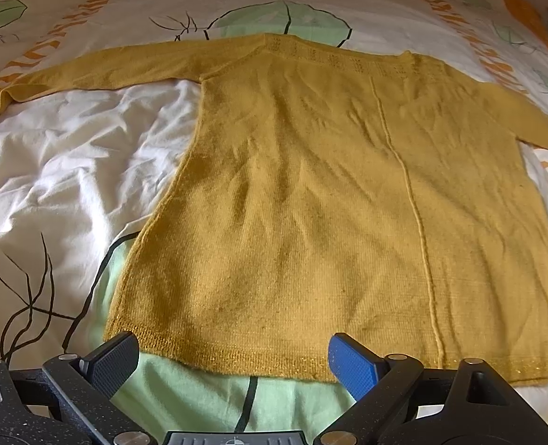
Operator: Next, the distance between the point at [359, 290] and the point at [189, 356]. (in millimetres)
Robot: roughly 116 millimetres
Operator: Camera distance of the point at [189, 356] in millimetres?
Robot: roughly 187 millimetres
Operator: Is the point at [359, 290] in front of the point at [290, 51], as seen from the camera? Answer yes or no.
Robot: yes
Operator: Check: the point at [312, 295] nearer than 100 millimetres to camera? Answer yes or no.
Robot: no
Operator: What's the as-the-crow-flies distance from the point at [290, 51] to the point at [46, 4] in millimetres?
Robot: roughly 598 millimetres
